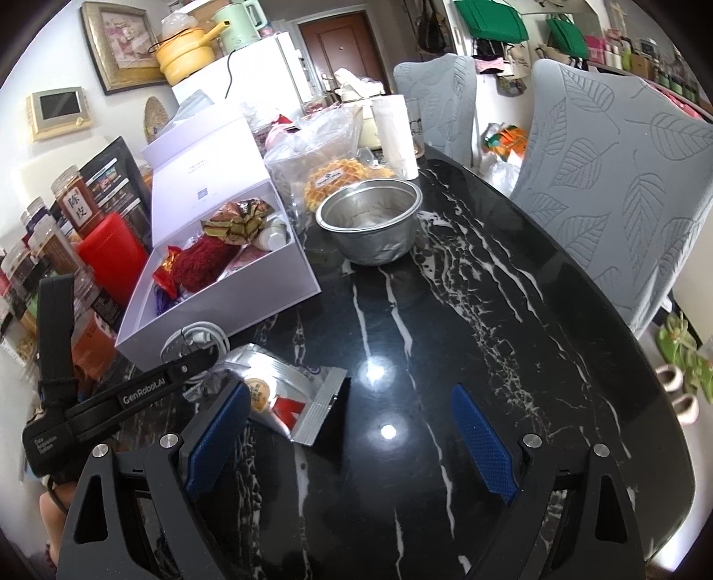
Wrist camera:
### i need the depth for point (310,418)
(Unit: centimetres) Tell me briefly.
The camera sees point (310,418) at a depth of 14.2 centimetres.

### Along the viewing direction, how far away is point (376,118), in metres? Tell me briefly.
In this image, the depth of point (376,118) is roughly 0.322 metres.

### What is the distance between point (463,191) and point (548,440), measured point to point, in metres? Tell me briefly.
The distance of point (463,191) from point (548,440) is about 0.306 metres.

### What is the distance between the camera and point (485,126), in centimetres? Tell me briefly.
Point (485,126) has a depth from the camera of 157.1 centimetres.

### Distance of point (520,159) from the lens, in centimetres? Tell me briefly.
The camera sees point (520,159) at a depth of 137.1 centimetres.

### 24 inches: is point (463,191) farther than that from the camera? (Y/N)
N.

